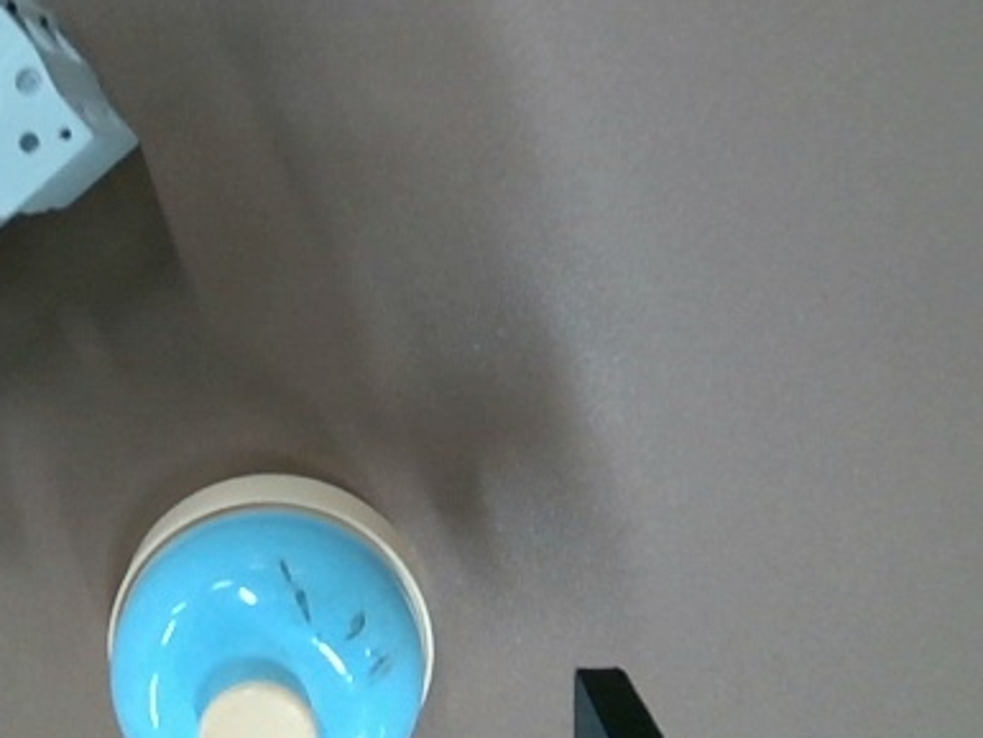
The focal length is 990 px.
<question>In the image from the wrist camera, what shift lines the gripper up on the bell at pixel [271, 662]?</question>
<answer>left 0.2 centimeters, up 0.3 centimeters</answer>
